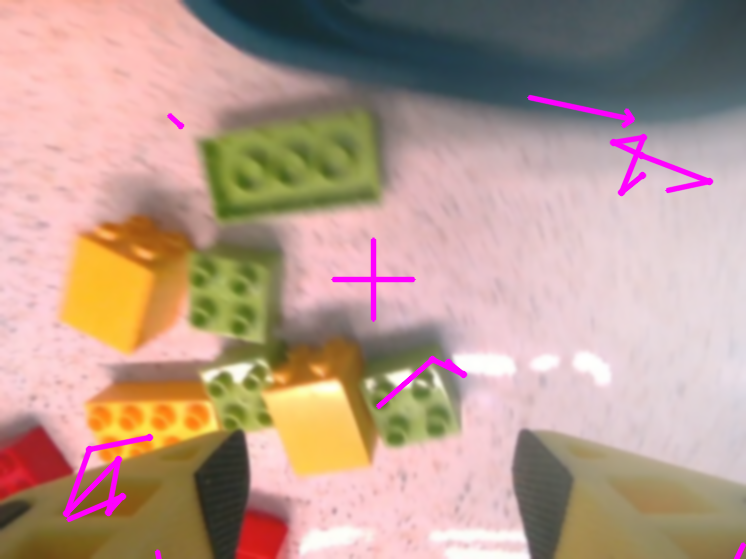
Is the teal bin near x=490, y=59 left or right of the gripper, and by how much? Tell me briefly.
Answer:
Something like 4 centimetres right.
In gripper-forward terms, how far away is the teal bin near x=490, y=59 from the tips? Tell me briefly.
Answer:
About 10 centimetres, forward only.
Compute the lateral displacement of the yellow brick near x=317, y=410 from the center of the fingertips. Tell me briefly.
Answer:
My estimate is 2 centimetres left.
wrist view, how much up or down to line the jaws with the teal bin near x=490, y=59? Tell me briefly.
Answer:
Estimate: 7 centimetres up.
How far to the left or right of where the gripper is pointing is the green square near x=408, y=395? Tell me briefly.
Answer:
Just about 1 centimetre right.
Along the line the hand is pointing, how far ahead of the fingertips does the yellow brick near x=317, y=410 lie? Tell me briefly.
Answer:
Roughly 6 centimetres ahead of the tips.
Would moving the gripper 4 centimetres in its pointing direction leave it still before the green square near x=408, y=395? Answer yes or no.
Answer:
Yes.
